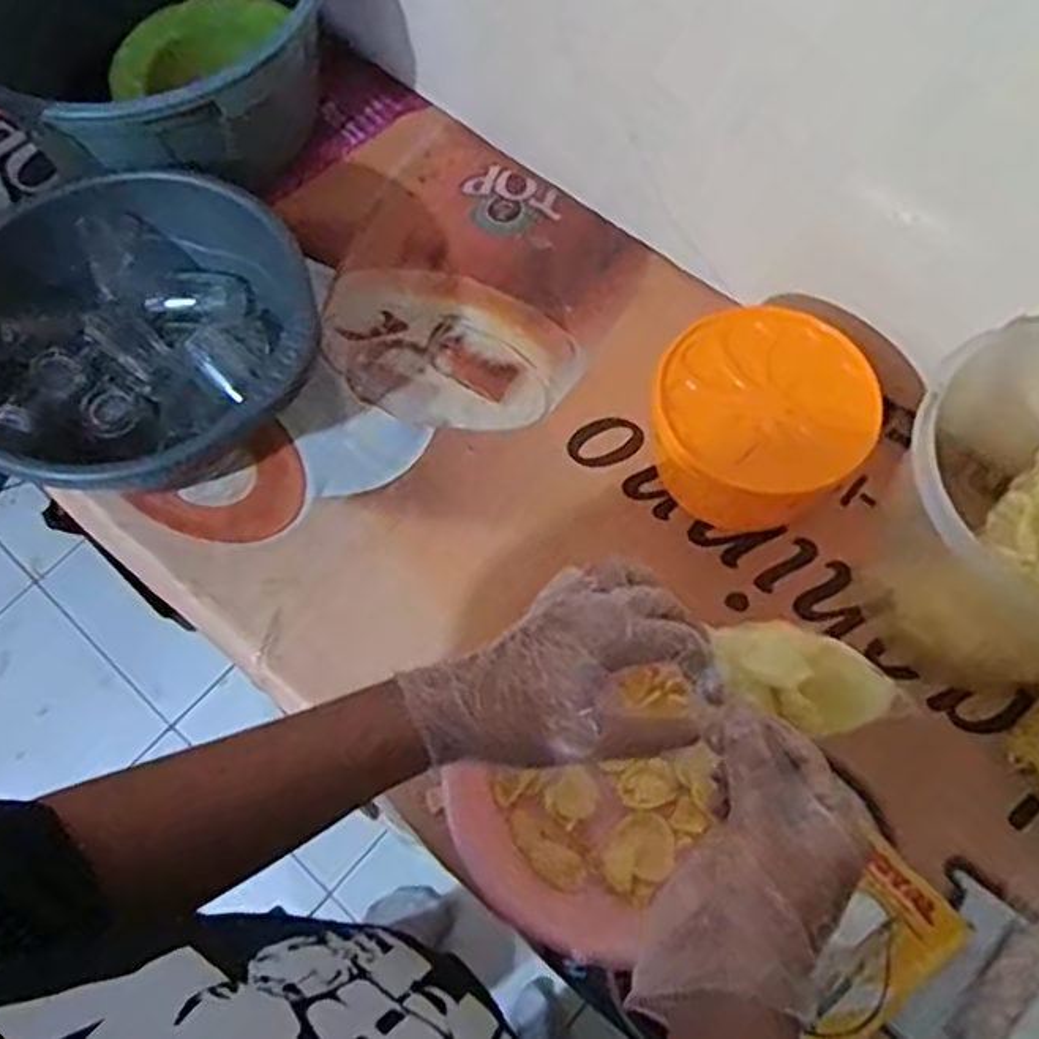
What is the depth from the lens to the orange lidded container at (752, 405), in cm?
86.5
